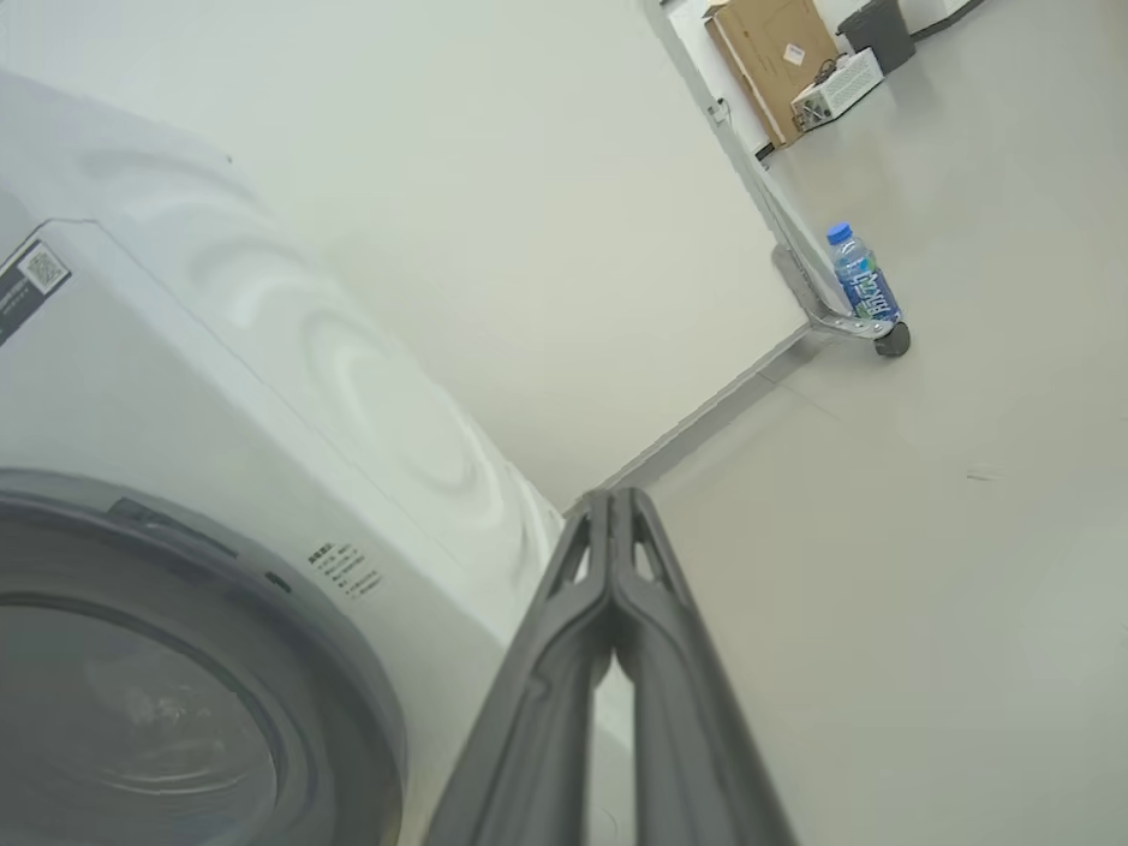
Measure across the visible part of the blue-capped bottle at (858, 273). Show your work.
Physical size: about 24.4 cm
Edge pixels: (835, 225), (897, 355)
Apparent size = sqrt((897 - 835)^2 + (355 - 225)^2) = 144 px
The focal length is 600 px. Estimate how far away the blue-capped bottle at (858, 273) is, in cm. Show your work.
Distance = focal length * physical size / apparent size = 600 * 24.4 / 144 = 101.7 cm
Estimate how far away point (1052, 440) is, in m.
0.675
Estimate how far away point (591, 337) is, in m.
1.030
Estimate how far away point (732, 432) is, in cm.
114.1
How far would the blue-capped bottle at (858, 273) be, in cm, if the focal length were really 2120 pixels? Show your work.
Distance = focal length * physical size / apparent size = 2120 * 24.4 / 144 = 359.2 cm
